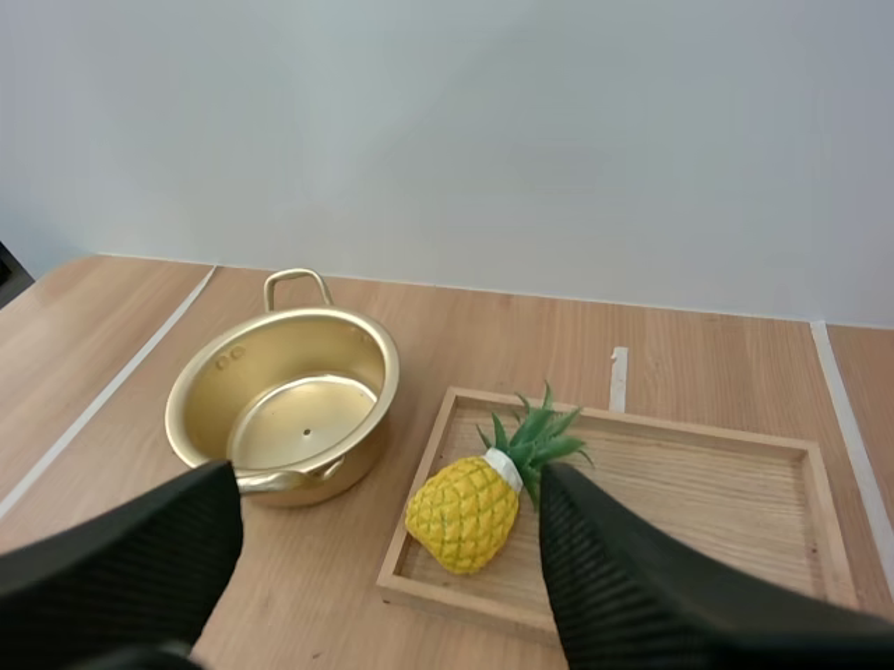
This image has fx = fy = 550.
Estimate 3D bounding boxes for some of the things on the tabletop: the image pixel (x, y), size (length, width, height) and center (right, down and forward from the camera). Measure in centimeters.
1. gold metal pot: [298, 401], [15.9, 15.7, 8.9], [-11.2, 5.3, 40.5] cm

